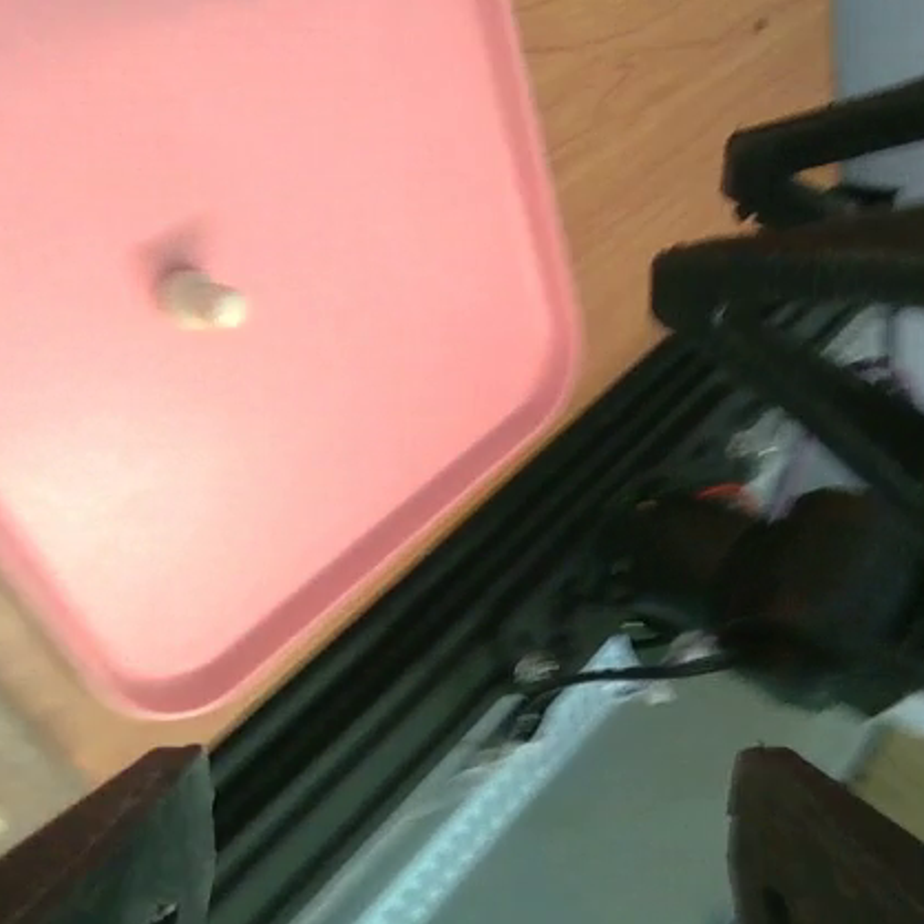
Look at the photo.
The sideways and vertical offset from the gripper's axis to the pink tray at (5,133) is 0.109 m to the left and 0.063 m up.
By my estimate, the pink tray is 0.199 m from the camera.
